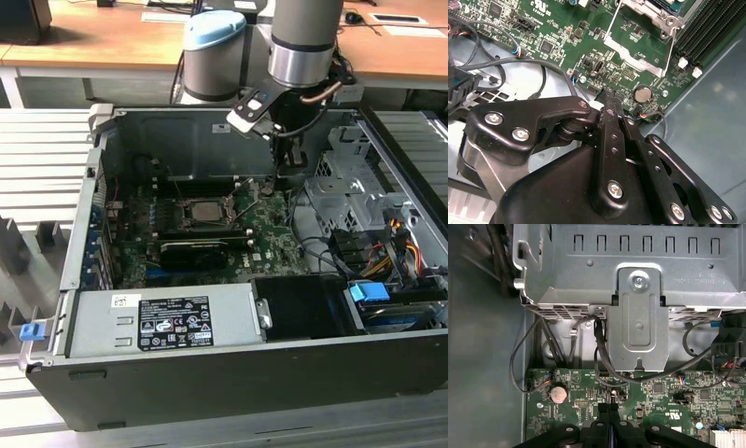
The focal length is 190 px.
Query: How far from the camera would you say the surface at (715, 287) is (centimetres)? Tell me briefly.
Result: The surface at (715, 287) is at a depth of 15.1 centimeters.
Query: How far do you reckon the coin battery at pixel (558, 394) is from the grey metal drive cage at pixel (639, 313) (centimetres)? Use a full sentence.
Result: Going straight from the coin battery at pixel (558, 394) to the grey metal drive cage at pixel (639, 313) covers 13.8 centimeters.
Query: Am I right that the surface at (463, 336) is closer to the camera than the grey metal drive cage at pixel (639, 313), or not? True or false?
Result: true
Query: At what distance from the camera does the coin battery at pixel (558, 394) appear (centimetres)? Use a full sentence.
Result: The coin battery at pixel (558, 394) has a depth from the camera of 22.1 centimeters.
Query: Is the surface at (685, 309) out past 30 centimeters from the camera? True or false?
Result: false
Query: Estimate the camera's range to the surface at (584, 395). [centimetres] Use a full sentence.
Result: The estimated depth of the surface at (584, 395) from the camera is 22.7 centimeters.
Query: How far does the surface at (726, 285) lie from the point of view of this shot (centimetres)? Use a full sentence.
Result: In this image, the depth of the surface at (726, 285) is roughly 15.1 centimeters.
